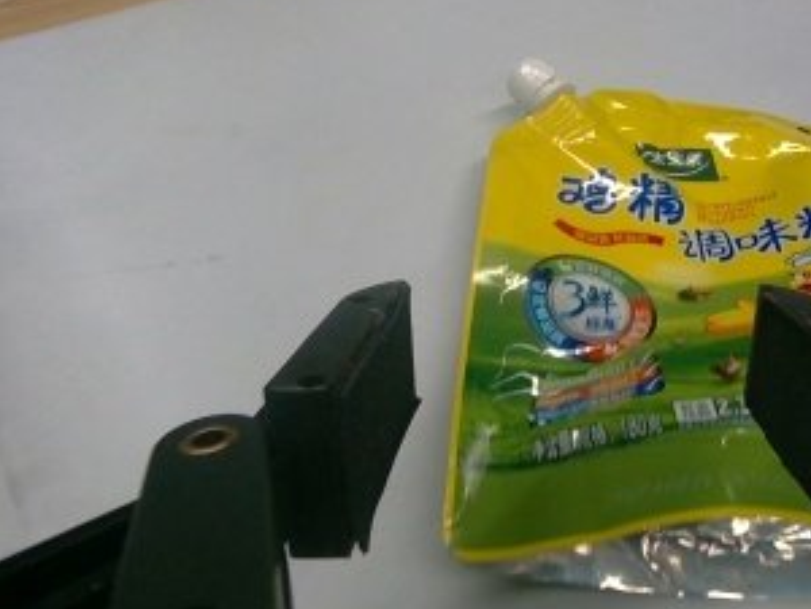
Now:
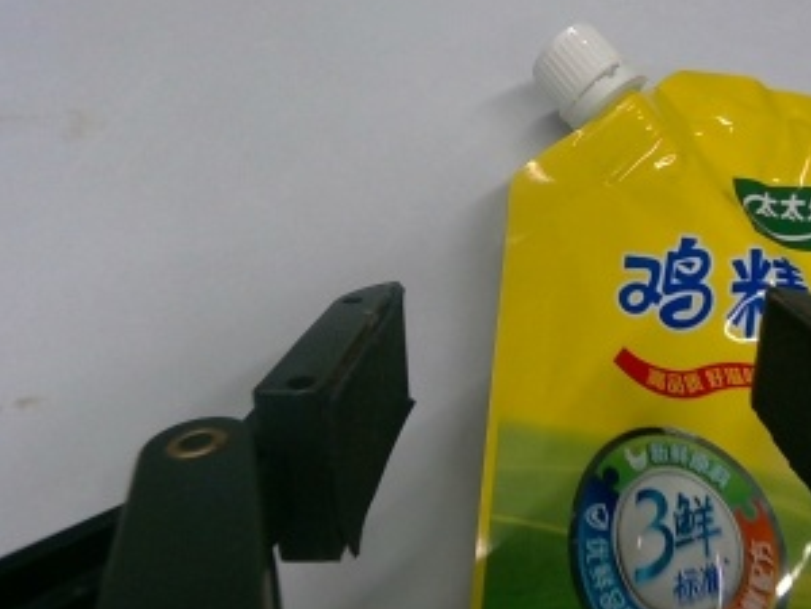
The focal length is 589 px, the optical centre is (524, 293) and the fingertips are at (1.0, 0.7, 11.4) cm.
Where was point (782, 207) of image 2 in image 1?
[668, 159]
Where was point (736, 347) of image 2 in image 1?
[633, 224]
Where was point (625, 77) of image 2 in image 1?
[560, 83]
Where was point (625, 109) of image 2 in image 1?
[562, 103]
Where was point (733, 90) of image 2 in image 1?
[639, 100]
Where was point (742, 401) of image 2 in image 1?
[634, 249]
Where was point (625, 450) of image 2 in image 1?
[558, 262]
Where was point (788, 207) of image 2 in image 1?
[672, 159]
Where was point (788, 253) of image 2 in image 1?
[670, 180]
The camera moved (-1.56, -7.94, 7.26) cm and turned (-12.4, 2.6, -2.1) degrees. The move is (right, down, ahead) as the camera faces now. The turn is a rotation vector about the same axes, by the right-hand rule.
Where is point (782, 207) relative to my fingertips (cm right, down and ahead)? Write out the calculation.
Match in image 1: (668, 159)
Lens distortion: small
With the camera's turn undone = (668, 159) rotated by (12.4, -2.6, 2.1) degrees = (657, 23)
Shift in y = 23 - 207 = -184 px
Pixels from centre = 23 - 293 = -270 px
Depth = (focal length * move down - pixels from centre * move ahead) / shift = (589 * (-7.94) - (-270) * 7.26) / (-184) = (-4676.66 - (-1960.2)) / (-184) = -2716.46 / (-184) = 14.8 cm
Right of the camera = (x - centre x) * depth / focal length = (782 - 524) * 14.8 / 589 = 6.5 cm
Down from the camera = (y - centre y) * depth / focal length = (207 - 293) * 14.8 / 589 = -2.2 cm
Offset = (right, down, depth) - fingertips = (6.5, -2.2, 14.8) - (1.0, 0.7, 11.4) = (5.5, -2.9, 3.4) cm
If I closed now, would that point be between the fingertips? no
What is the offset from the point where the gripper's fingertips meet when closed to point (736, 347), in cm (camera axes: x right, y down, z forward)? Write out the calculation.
Match in image 1: (633, 224)
Lens distortion: small
With the camera's turn undone = (633, 224) rotated by (12.4, -2.6, 2.1) degrees = (615, 94)
Shift in y = 94 - 347 = -253 px
Pixels from centre = 94 - 293 = -199 px
Depth = (focal length * move down - pixels from centre * move ahead) / shift = (589 * (-7.94) - (-199) * 7.26) / (-253) = (-4676.66 - (-1444.74)) / (-253) = -3231.92 / (-253) = 12.8 cm
Right of the camera = (x - centre x) * depth / focal length = (736 - 524) * 12.8 / 589 = 4.6 cm
Down from the camera = (y - centre y) * depth / focal length = (347 - 293) * 12.8 / 589 = 1.2 cm
Offset = (right, down, depth) - fingertips = (4.6, 1.2, 12.8) - (1.0, 0.7, 11.4) = (3.6, 0.5, 1.4) cm
If I closed now, would that point be between the fingertips? maybe
